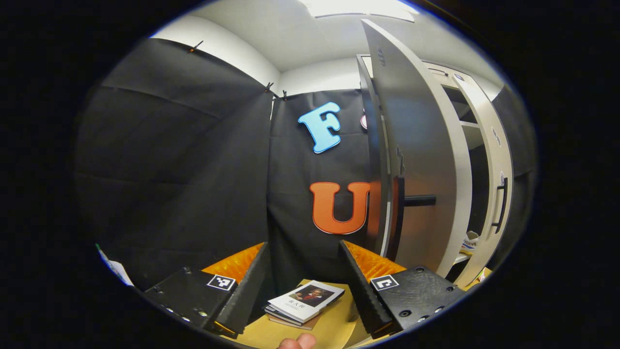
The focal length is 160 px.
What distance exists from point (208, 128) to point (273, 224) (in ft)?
2.057

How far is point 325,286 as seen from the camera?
0.488 meters

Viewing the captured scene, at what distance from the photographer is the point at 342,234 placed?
0.668 meters

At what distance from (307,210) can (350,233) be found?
243 millimetres

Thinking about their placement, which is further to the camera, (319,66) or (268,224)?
(319,66)

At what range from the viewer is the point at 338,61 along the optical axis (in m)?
1.303

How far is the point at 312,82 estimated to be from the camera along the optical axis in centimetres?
138.6

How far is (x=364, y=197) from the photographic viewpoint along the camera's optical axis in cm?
65.5

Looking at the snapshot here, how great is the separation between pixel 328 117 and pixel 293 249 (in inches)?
32.89

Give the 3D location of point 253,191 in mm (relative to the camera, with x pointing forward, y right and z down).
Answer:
(714, -266, 80)

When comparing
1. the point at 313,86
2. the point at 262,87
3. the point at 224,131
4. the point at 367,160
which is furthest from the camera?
the point at 313,86

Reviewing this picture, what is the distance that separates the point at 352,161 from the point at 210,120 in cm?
67.9

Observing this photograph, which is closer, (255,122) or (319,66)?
(255,122)

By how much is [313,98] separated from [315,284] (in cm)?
114.5

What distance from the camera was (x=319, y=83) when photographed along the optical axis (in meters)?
1.348

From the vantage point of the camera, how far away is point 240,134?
0.672 metres

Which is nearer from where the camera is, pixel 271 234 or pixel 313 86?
pixel 271 234

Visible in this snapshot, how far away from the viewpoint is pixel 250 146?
2.350ft

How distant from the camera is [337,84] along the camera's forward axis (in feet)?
4.204

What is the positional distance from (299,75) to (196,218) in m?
1.846

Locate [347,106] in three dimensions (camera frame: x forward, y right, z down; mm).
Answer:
(773, 220, -446)

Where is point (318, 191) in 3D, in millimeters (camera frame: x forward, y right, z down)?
(725, 47, 80)

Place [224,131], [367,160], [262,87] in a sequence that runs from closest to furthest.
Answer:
[224,131] → [367,160] → [262,87]
